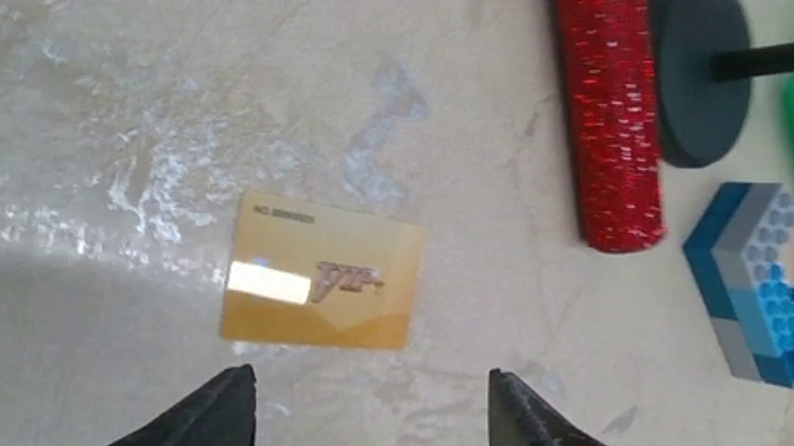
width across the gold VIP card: 0.052 meters
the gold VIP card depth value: 0.269 meters
